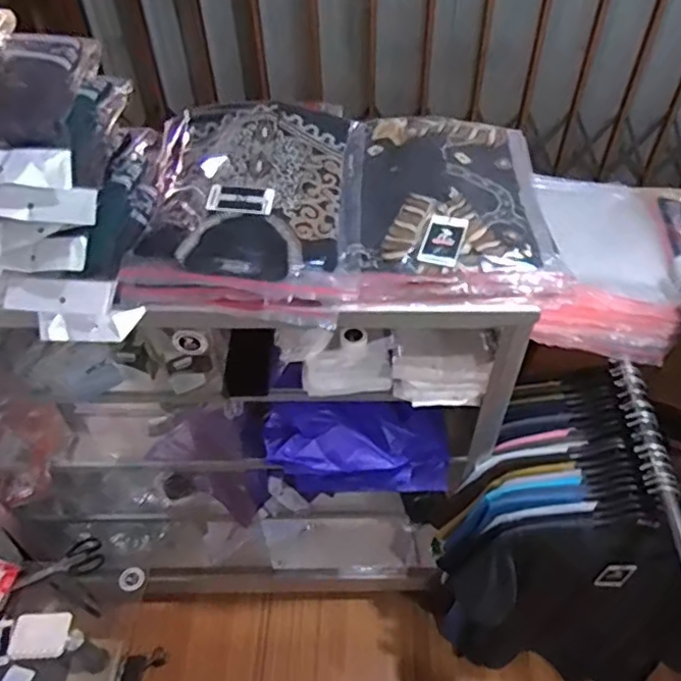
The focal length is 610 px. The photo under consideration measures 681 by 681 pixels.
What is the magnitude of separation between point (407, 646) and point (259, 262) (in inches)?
45.03

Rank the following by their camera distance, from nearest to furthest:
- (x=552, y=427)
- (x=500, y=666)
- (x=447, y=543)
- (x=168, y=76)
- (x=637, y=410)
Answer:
(x=637, y=410) → (x=552, y=427) → (x=447, y=543) → (x=500, y=666) → (x=168, y=76)

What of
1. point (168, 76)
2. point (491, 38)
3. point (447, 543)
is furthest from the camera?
point (168, 76)

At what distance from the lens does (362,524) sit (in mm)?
1529

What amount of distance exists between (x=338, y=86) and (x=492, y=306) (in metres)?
1.391

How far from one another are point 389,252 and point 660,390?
71.4 centimetres

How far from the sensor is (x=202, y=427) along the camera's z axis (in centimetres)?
136.2

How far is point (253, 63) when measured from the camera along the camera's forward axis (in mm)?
2005

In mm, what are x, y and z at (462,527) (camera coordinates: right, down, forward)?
(230, 352, 1099)

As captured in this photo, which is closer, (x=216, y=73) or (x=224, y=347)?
(x=224, y=347)

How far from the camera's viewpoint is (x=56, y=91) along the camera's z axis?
75.0 centimetres

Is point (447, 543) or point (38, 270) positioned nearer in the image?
point (38, 270)

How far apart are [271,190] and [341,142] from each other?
0.192 m

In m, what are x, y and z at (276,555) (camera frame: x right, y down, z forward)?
(-0.160, 0.547, 1.509)

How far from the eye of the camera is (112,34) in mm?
1949

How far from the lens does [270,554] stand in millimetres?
1499

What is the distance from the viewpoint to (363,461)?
1.044 meters

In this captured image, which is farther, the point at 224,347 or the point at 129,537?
the point at 129,537

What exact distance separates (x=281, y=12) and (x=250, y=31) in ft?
0.372

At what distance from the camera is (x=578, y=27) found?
5.768ft

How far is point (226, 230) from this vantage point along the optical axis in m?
0.809

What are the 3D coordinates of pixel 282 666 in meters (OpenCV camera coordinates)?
(-0.148, 0.837, 1.494)

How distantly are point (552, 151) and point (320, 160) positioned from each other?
1349mm
